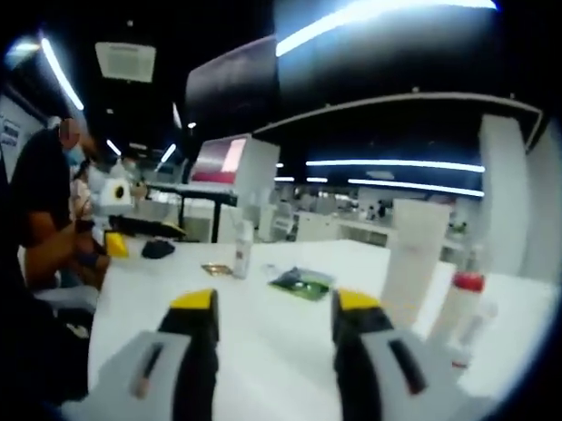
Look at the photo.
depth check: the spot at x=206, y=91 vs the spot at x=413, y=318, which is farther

the spot at x=206, y=91

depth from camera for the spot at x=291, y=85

2.58 metres

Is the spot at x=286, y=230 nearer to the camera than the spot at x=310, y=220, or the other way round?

the spot at x=310, y=220

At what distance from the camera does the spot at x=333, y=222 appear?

2.71 metres

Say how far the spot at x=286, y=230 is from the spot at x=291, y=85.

2.58 metres

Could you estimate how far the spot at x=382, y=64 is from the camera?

1.59 metres

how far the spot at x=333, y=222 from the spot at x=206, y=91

2.39 metres

